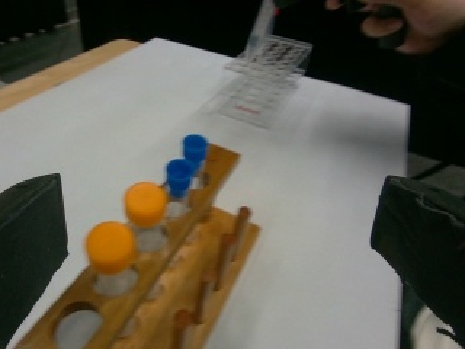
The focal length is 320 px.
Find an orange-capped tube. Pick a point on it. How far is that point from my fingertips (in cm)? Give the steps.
Where the fingertips would meet: at (215, 196), depth: about 11.4 cm
Orange-capped tube: at (111, 240), depth: about 13.2 cm
Ahead = object depth - fingertip depth = 13.2 - 11.4 = 1.8 cm
Right of the fingertips: about -4.2 cm
Down from the fingertips: about 2.0 cm
Total distance = sqrt(ahead^2 + right^2 + down^2) = sqrt(1.8^2 + (-4.2)^2 + 2.0^2) = 5.0 cm
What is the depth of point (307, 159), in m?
0.393
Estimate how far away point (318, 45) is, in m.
0.913
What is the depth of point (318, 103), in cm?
50.2
